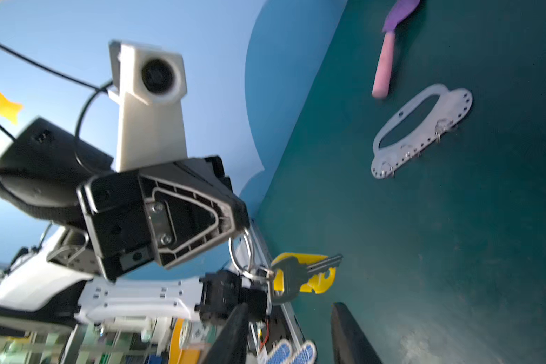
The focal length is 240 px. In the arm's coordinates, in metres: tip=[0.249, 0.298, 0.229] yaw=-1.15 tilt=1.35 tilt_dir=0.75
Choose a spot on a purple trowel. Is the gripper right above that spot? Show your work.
Purple trowel: pixel (391, 41)
Spot straight below the gripper: (512, 351)
Gap right in the picture ~ 0.055 m (measured in the arm's xy plane; from this camera angle, the point appears left of the landing spot)
Gap up in the picture ~ 0.398 m
Picture right, in the arm's axes = (cos(yaw), sin(yaw)) = (cos(-1.15), sin(-1.15)) = (0.408, -0.913)
Picture up, in the arm's axes = (-sin(yaw), cos(yaw)) = (0.913, 0.408)
Move = gap right * picture right + gap up * picture up = 0.055 * (0.408, -0.913) + 0.398 * (0.913, 0.408) = (0.386, 0.112) m
Target = tip + move = (0.249, 0.298) + (0.386, 0.112) = (0.635, 0.410) m
Length of the move = sqrt(0.386**2 + 0.112**2) = 0.402 m
Lined up (within 0.02 m)? 0.402 >= 0.02, so no
